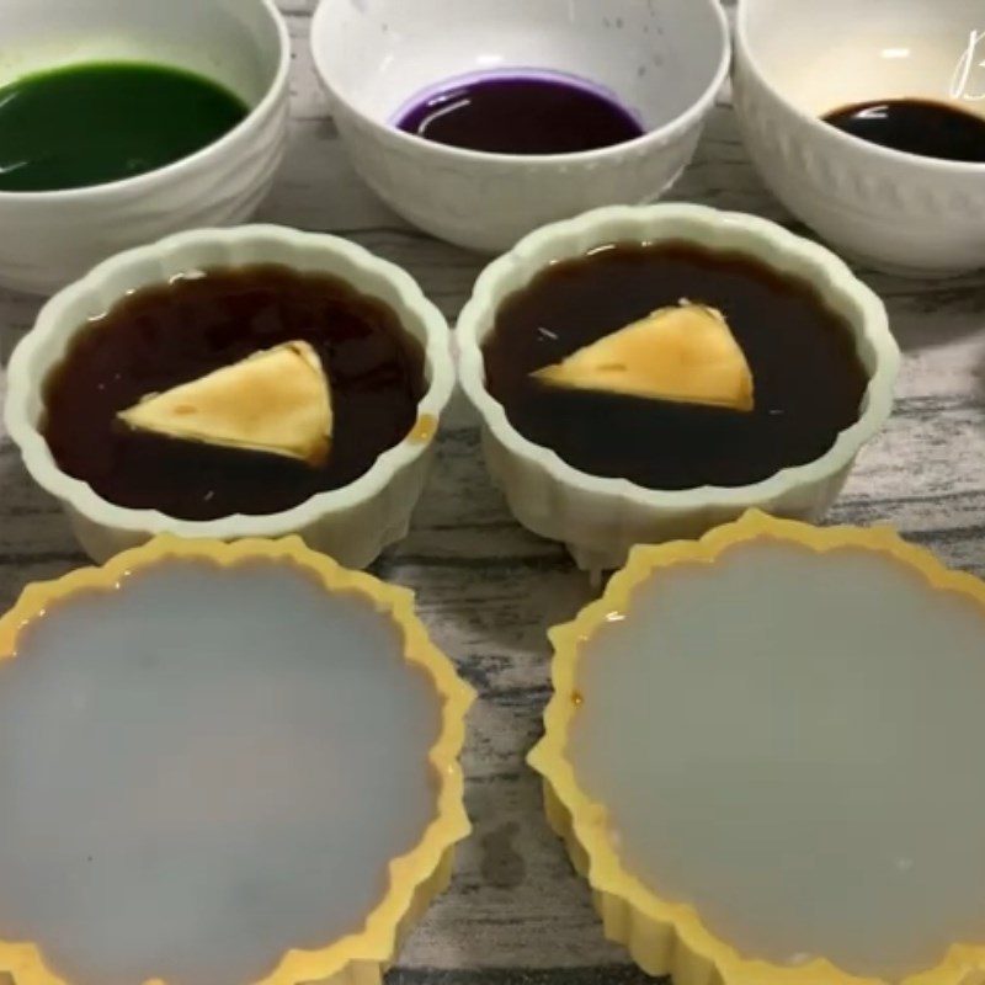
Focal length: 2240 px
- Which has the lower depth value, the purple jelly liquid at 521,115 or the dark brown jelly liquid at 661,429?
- The dark brown jelly liquid is nearer the lens.
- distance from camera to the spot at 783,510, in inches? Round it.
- The camera is 18 inches from the spot at 783,510.
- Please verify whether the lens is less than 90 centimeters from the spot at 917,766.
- Yes.
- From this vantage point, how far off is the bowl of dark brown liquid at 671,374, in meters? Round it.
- Around 0.49 meters.
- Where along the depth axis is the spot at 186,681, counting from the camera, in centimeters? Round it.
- Roughly 44 centimeters.
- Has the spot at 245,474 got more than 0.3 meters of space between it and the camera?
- Yes.
